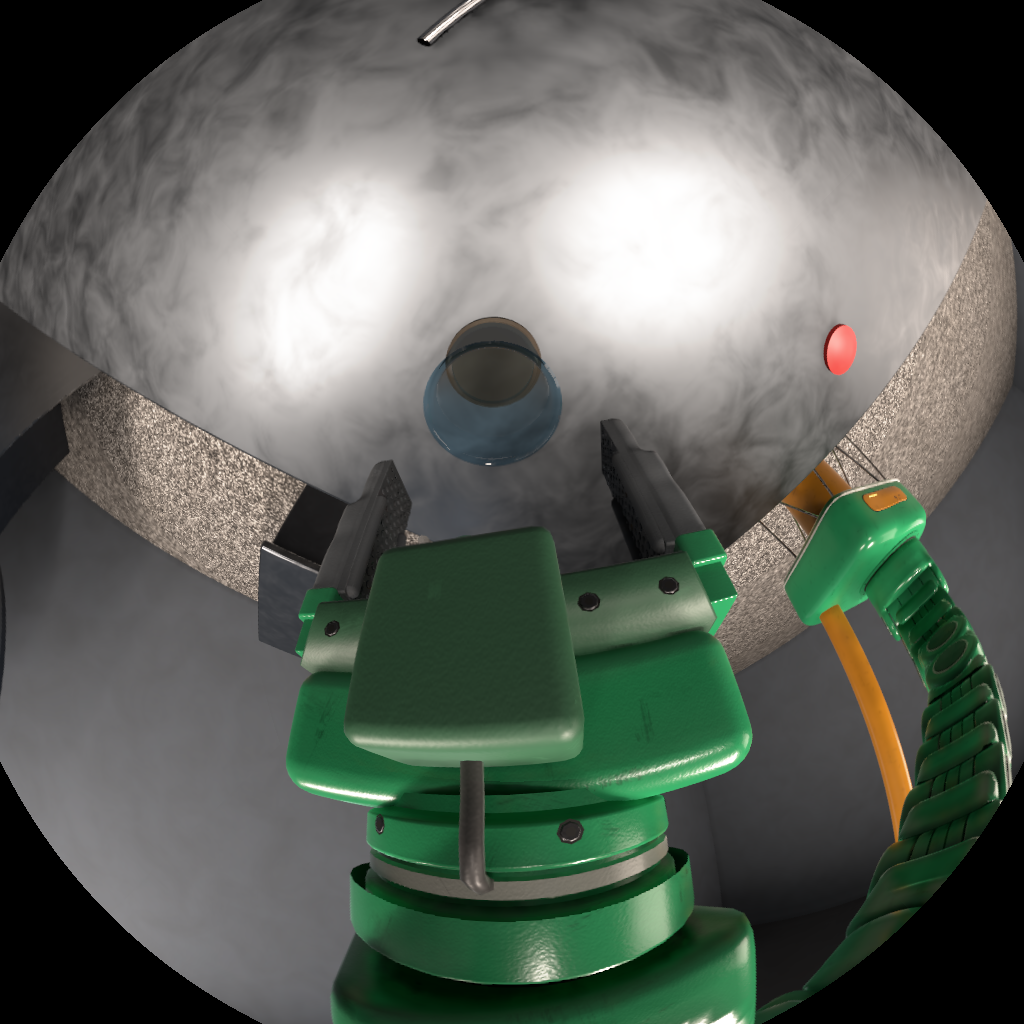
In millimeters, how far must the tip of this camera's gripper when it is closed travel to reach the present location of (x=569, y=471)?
161

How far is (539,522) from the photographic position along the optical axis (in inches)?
13.62

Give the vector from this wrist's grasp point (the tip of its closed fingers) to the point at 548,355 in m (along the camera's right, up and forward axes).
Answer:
(0.033, 0.093, 0.078)

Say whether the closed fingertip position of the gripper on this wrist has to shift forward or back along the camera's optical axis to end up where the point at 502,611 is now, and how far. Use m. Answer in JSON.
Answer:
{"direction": "back", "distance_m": 0.111}

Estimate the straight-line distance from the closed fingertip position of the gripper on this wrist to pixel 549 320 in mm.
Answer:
133

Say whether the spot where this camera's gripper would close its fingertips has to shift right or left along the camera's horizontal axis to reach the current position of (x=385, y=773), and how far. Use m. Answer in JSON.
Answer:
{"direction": "left", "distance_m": 0.017}

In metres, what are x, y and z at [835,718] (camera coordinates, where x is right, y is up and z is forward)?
(3.469, -2.215, 2.002)

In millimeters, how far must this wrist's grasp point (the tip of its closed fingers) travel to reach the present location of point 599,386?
144

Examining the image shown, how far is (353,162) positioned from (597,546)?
1.379 feet

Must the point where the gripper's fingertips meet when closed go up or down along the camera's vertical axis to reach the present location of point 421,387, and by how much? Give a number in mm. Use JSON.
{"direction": "up", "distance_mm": 73}

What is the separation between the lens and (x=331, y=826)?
1156 millimetres

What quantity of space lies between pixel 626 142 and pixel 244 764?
2468 mm

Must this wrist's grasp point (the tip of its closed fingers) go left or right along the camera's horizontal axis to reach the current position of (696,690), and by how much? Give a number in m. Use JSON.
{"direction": "right", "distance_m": 0.038}

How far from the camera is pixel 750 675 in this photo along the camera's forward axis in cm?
320.3

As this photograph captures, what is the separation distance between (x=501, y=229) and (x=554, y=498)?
236 mm

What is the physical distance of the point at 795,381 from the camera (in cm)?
24.0

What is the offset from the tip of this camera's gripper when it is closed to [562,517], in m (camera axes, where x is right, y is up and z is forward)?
(0.057, -0.028, 0.186)

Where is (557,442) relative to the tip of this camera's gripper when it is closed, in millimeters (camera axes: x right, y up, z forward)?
(45, 37, 129)

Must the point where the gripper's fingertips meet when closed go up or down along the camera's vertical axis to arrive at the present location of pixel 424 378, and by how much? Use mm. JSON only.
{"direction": "up", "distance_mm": 79}

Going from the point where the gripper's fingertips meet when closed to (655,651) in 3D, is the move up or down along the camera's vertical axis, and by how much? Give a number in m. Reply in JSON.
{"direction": "down", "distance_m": 0.048}
